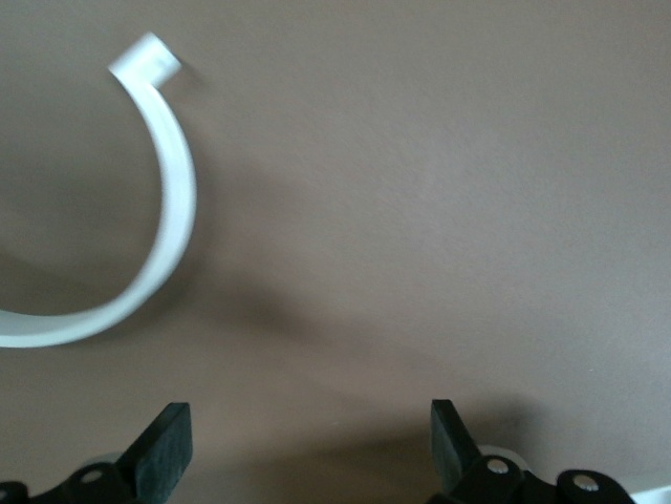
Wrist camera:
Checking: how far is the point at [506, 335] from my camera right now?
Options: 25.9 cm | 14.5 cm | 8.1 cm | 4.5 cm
25.9 cm
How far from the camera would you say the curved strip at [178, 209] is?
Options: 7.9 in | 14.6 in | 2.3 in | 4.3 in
7.9 in
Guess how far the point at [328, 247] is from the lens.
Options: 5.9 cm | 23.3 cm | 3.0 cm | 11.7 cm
23.3 cm
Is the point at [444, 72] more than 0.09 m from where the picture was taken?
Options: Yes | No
Yes
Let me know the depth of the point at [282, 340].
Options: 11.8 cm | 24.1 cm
24.1 cm
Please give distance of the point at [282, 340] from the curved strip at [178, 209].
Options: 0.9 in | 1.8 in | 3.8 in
3.8 in
